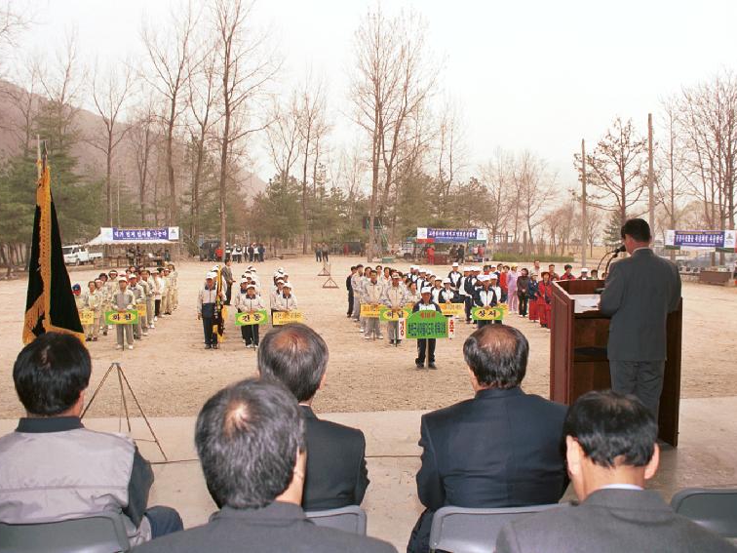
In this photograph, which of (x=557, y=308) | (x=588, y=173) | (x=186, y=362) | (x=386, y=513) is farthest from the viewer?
(x=588, y=173)

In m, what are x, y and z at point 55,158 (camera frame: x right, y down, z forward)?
(-13.76, -5.18, 28.19)

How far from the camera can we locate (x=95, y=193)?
29652 mm

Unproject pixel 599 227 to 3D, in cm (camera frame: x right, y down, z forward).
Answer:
(1360, -287, 3772)

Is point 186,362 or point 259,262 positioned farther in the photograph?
point 259,262

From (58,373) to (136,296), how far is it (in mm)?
11151

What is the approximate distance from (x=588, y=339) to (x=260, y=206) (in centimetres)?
4739

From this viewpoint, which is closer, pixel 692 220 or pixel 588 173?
pixel 588 173

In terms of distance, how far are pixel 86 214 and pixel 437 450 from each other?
29.7m

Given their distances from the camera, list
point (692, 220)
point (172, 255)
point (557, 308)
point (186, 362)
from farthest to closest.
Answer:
point (692, 220) → point (172, 255) → point (186, 362) → point (557, 308)

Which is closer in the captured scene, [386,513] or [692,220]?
[386,513]

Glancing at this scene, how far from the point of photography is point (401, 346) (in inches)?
456

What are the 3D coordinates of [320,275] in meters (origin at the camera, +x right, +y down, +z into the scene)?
(-2.13, -0.04, 28.26)

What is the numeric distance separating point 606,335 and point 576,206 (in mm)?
35982

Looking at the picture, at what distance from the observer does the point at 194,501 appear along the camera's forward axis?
144 inches

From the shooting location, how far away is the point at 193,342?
39.3ft

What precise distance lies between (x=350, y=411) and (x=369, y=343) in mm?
5411

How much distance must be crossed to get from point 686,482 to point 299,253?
49.3 m

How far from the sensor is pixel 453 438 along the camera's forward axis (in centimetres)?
222

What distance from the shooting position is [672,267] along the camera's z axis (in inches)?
159

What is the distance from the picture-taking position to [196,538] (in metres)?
1.25

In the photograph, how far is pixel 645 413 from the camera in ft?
5.10

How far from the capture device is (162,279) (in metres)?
15.1
